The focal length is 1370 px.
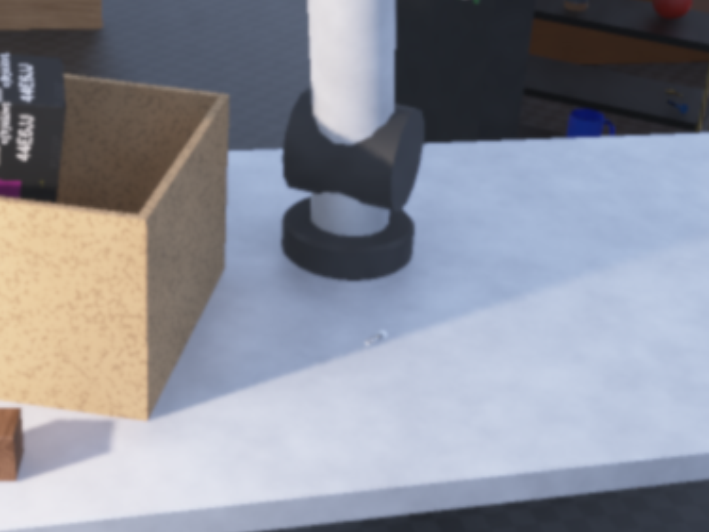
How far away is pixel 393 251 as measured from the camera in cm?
126.9

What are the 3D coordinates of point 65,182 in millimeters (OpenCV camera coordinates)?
(-262, -76, 1250)

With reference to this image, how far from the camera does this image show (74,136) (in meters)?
1.23

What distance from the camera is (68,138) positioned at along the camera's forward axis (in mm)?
1230

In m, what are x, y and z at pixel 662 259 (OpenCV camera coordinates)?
(0.305, -0.007, 1.356)

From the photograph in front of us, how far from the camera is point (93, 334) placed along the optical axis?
1016mm

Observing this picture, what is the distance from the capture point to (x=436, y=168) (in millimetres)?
1516

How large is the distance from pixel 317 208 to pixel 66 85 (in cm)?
25.0

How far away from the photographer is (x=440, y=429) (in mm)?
1063

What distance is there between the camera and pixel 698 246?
4.556 feet

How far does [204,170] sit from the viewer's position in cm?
113.5

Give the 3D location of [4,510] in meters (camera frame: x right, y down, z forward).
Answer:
(-0.240, 0.167, 0.939)

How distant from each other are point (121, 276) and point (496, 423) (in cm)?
31.5

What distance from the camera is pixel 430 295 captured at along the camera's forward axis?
49.46 inches
